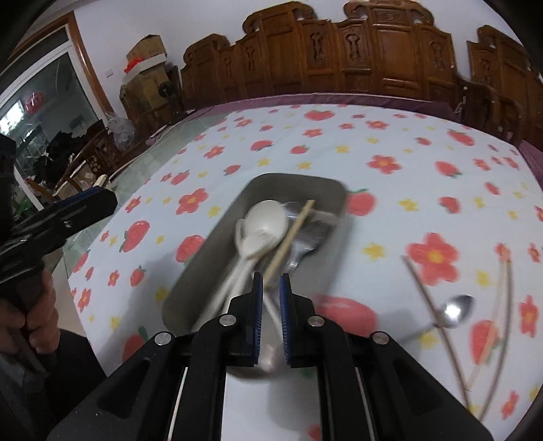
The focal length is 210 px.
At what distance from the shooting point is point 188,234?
0.994 ft

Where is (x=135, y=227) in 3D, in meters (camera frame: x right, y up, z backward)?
(-0.275, 0.003, -0.365)

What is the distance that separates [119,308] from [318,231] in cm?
30.8

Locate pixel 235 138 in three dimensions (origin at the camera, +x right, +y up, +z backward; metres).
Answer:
(-0.091, 0.238, -0.509)

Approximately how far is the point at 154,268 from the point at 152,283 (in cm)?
2.6

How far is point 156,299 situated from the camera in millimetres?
237

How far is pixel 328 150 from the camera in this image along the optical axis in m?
0.356

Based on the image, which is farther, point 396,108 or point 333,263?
point 396,108

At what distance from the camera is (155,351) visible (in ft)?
0.184

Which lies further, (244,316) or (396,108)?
(396,108)

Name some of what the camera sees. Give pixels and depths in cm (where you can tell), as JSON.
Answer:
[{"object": "wooden chopstick", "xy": [290, 237], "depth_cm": 22.0}, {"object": "metal tray", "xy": [272, 184], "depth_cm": 25.7}, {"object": "metal spoon", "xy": [456, 310]}]

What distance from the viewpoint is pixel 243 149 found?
0.445m

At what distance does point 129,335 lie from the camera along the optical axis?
207 mm

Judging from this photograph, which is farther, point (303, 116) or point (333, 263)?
point (303, 116)

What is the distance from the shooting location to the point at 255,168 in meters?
0.375

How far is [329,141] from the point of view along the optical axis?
376 millimetres

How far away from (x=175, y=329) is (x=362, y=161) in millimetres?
348
